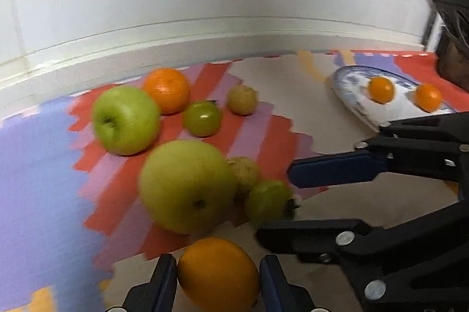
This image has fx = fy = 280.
Query: With the gripper fingers opening to 85 millimeters, is the big green apple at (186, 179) narrow enough to fit between them?
(1) No (2) Yes
Result: (2)
Query: From where the camera sits, is the big green apple farther or closer than the orange fruit at (168, 86)?
(1) closer (2) farther
Result: (1)
Query: In the camera image, is the big green apple up or down from the orange fruit at (168, 86)?
(1) up (2) down
Result: (2)
